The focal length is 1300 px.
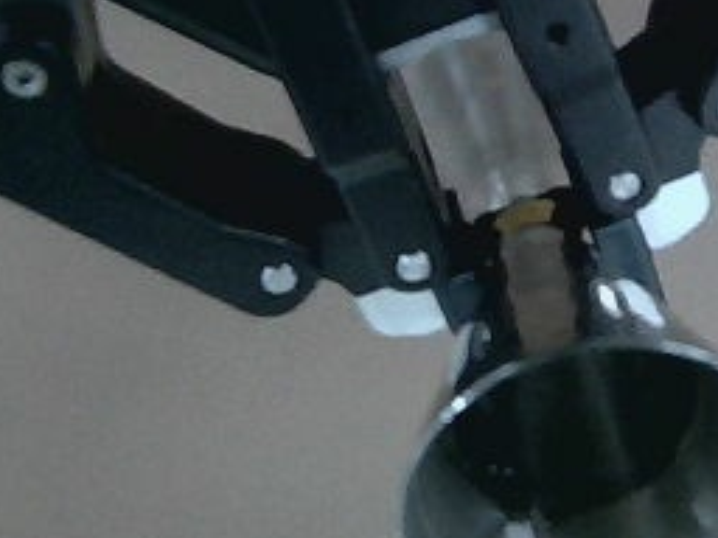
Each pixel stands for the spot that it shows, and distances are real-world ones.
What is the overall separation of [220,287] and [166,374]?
196mm

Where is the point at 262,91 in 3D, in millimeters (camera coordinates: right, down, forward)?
(-25, -48, 349)

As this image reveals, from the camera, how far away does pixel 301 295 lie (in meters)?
0.18

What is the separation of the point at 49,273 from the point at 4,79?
21.1cm

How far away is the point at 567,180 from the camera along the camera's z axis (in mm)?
199

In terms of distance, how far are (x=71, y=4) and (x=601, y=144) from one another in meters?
0.07

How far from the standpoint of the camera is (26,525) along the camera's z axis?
0.39m

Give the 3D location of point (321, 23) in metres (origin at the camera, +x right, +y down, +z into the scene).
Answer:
(-0.004, -0.029, 0.154)

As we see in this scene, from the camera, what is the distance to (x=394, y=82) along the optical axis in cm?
17.3

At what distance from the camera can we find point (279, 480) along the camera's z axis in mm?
380

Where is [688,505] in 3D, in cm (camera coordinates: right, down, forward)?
(4.2, 3.0, 16.3)

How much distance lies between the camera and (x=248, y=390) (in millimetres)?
373

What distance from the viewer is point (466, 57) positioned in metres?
0.19

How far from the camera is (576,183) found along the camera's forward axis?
0.18m

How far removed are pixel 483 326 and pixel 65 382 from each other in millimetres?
231

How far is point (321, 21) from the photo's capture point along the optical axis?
15.4cm
